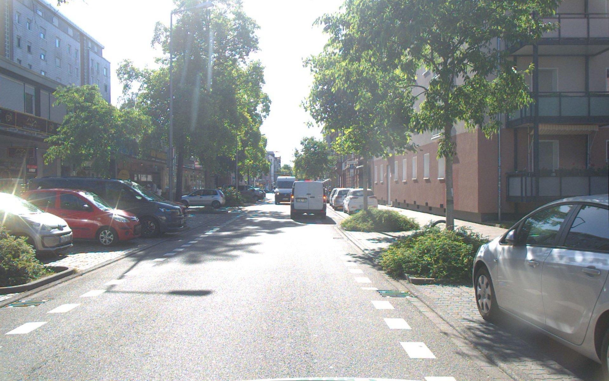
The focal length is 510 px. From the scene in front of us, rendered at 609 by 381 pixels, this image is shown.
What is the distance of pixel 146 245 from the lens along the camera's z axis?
1499 centimetres

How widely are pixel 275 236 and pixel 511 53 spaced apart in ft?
32.7

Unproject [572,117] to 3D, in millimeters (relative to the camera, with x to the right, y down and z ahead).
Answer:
(9789, -2471, 19099)

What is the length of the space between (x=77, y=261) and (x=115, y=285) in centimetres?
363

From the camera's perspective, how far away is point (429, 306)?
23.0 ft

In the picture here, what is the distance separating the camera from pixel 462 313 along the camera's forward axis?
6.52 meters

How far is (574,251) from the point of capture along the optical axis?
14.5 feet

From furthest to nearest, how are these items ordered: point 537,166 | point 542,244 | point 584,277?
point 537,166, point 542,244, point 584,277

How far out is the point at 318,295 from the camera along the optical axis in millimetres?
7566

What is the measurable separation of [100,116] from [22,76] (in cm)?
859

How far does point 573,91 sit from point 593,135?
1893mm

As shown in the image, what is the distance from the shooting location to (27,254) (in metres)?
9.48

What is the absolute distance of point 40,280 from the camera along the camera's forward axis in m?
8.60

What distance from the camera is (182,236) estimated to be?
58.8 ft

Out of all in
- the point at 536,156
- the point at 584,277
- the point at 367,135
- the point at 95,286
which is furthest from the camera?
the point at 536,156

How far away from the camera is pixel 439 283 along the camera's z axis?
27.9 ft

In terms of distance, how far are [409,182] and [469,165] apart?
1139 cm

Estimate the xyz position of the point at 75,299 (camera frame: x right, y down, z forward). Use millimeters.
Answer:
(-3411, 1556, 7475)

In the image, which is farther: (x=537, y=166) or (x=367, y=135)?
(x=537, y=166)

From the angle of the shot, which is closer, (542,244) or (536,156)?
(542,244)

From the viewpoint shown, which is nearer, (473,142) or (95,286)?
(95,286)

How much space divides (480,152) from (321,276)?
1368 centimetres

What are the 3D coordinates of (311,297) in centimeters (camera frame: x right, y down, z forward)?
(2, 151, 741)
